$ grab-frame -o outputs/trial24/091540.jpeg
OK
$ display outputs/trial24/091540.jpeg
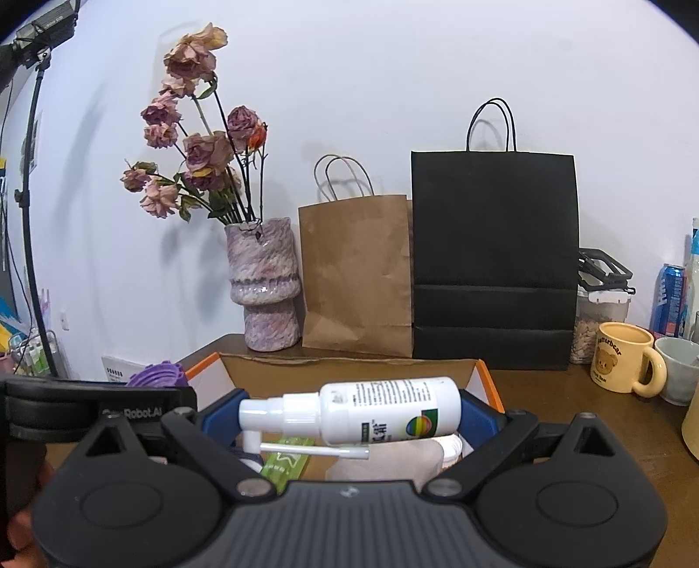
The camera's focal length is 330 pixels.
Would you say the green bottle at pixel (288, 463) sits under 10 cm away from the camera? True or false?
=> False
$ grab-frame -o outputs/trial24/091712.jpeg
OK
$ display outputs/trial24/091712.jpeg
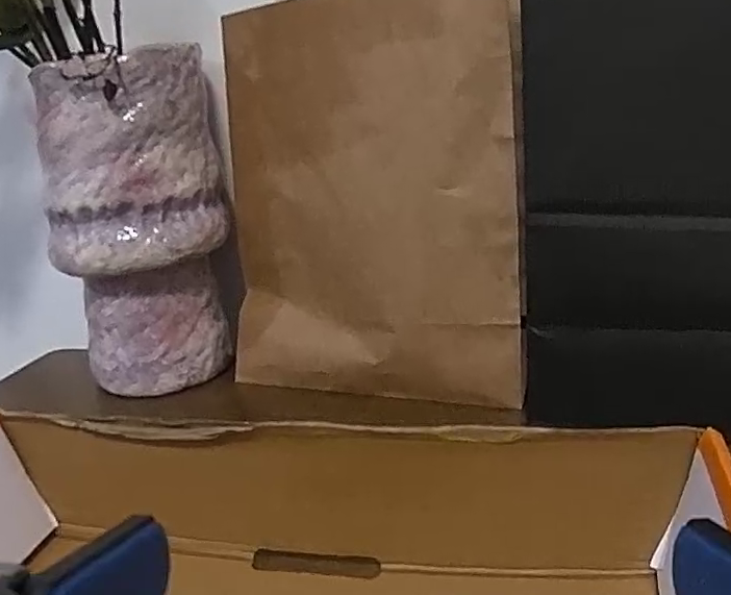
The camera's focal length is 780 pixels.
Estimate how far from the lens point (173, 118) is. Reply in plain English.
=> 50.2 cm from the camera.
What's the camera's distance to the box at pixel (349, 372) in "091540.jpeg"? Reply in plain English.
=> 38.0 cm from the camera.
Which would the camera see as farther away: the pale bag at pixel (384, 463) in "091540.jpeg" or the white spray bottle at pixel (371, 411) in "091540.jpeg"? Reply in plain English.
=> It's the pale bag.
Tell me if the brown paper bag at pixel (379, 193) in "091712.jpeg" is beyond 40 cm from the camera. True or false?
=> True
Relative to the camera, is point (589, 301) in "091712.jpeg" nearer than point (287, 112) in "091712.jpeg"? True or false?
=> True
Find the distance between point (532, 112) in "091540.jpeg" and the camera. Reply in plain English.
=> Somewhere near 43.5 cm.
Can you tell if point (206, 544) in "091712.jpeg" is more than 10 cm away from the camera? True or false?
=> True
